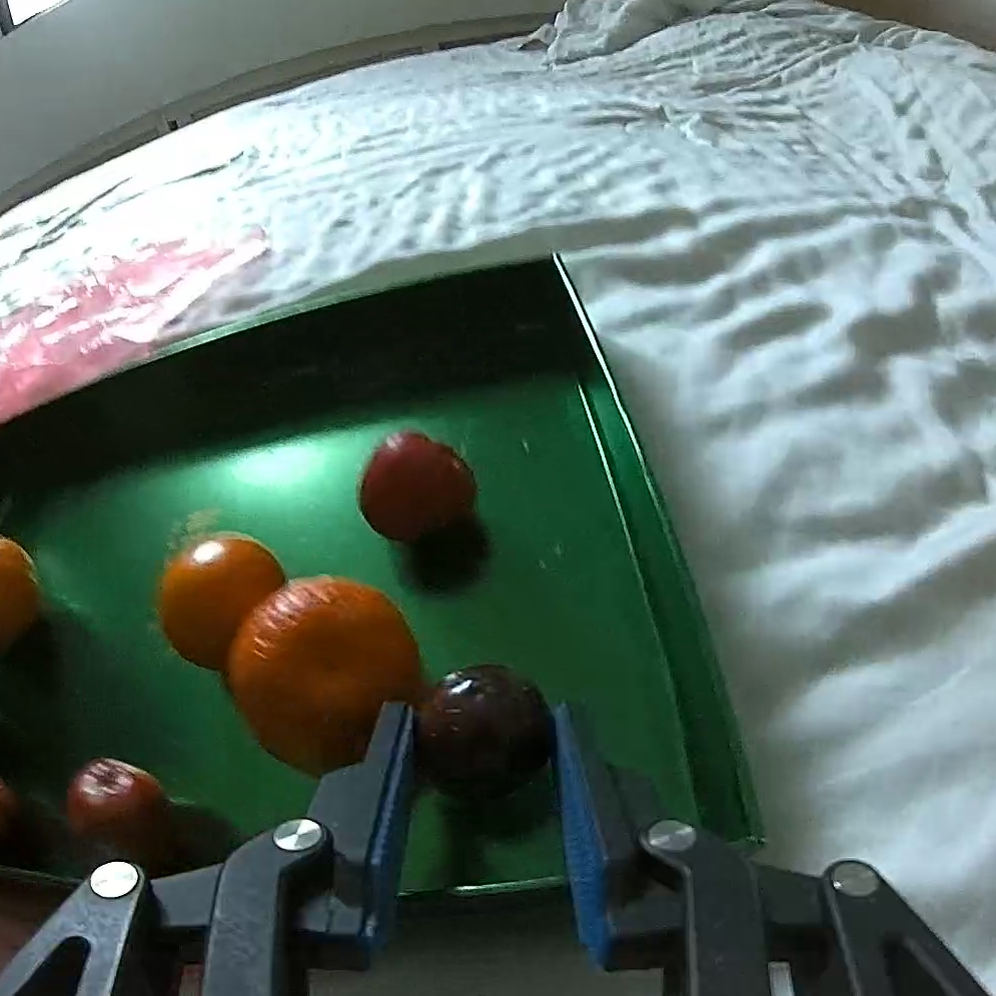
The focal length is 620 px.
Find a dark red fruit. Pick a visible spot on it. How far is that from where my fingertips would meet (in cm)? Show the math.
Where the fingertips would meet: at (488, 727), depth ≈ 12.9 cm
Dark red fruit: at (418, 485), depth ≈ 16.8 cm
Forward = object depth - fingertip depth = 16.8 - 12.9 = 3.9 cm
Right of the fingertips ≈ -1.9 cm
Down from the fingertips ≈ -5.6 cm
Total distance = √(forward² + right² + down²) = √(3.9² + (-1.9)² + (-5.6)²) = 7.1 cm
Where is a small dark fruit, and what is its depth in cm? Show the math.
Location: (485, 729)
Edges: (484, 665), (484, 798)
Span in the image = 798 - 665 = 133 px
Physical span ≈ 2.6 cm
Distance from the camera = focal length × physical span / span in the image = 620 × 2.6 / 133 = 12.1 cm
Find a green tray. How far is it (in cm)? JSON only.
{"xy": [251, 426], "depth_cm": 23.9}
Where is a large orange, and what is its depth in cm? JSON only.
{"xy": [324, 653], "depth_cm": 12.6}
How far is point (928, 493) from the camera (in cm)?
15.4
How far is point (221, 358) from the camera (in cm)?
24.3
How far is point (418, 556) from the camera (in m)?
0.184
